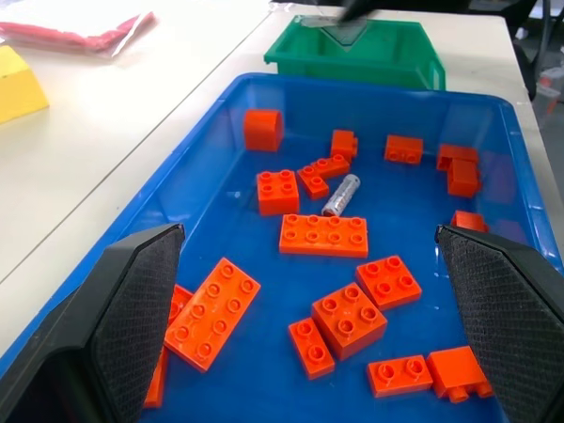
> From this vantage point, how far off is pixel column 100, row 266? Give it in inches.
2.8
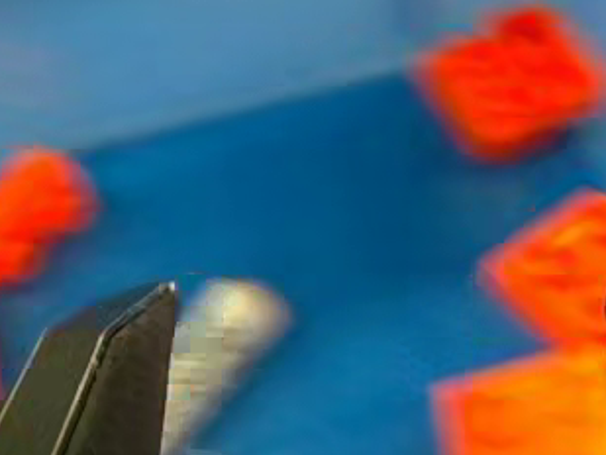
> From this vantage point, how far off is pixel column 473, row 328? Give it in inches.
6.4
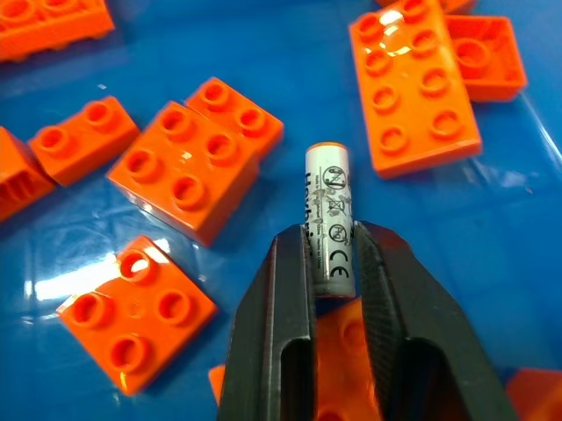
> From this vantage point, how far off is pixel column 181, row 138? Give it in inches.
4.2
